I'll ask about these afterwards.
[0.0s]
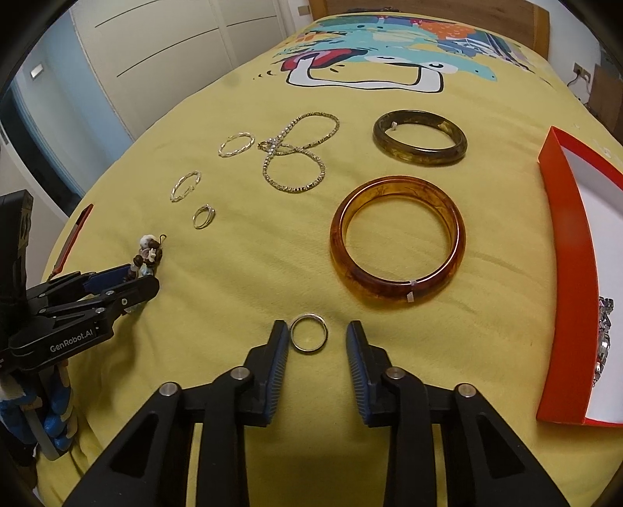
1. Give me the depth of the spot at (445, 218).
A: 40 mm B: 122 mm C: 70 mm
B
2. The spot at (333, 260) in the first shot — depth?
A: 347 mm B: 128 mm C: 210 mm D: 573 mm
B
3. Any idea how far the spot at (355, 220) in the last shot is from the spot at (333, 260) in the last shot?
28 mm
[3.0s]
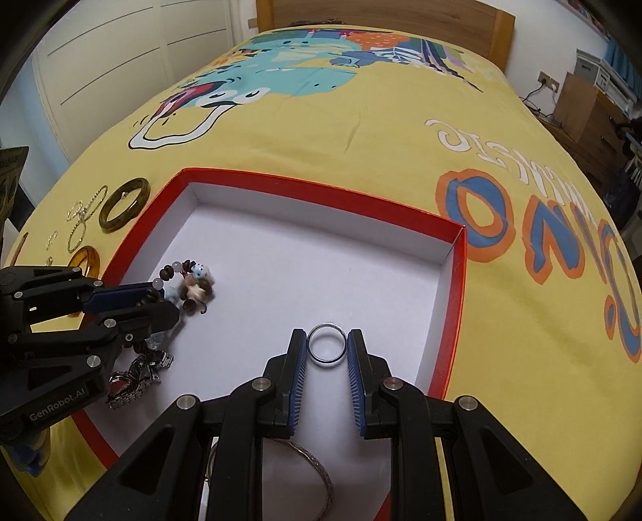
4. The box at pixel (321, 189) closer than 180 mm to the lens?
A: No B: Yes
B
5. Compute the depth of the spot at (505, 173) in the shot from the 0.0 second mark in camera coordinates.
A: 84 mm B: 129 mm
B
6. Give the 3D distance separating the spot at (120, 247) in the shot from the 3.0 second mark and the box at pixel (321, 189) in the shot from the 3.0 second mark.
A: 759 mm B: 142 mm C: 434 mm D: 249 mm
B
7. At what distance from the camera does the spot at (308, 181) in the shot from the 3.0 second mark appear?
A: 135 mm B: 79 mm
A
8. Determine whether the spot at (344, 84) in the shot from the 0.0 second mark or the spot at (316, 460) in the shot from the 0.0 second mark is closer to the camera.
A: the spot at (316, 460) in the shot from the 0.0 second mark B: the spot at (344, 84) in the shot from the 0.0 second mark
A
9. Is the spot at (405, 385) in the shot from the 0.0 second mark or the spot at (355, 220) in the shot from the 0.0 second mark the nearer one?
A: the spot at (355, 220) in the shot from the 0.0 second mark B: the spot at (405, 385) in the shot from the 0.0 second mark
B
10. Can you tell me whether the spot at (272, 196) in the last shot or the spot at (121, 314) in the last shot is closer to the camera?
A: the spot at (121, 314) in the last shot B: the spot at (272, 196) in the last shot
A
